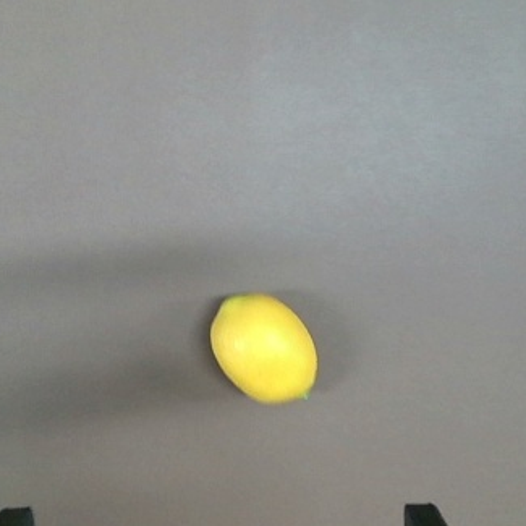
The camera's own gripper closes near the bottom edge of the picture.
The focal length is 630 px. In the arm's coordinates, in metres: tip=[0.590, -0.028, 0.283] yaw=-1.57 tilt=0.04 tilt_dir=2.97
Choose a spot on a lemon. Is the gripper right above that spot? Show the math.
Lemon: at (264, 350)
Going straight down, the gripper lands at: (245, 318)
Offset right in the picture ≈ 0.012 m
Offset up in the picture ≈ -0.019 m
Picture right, in the arm's axes = (cos(yaw), sin(yaw)) = (cos(-1.57), sin(-1.57)) = (0.001, -1.000)
Picture up, in the arm's axes = (-sin(yaw), cos(yaw)) = (1.000, 0.001)
Move = offset right × picture right + offset up × picture up = 0.012 × (0.001, -1.000) + (-0.019) × (1.000, 0.001) = (-0.019, -0.012) m
Goal = tip + move = (0.590, -0.028) + (-0.019, -0.012) = (0.571, -0.040) m
Length of the move = √((-0.019)² + (-0.012)²) = 0.022 m
Lined up (within 0.02 m)? 0.022 ≥ 0.02, so no
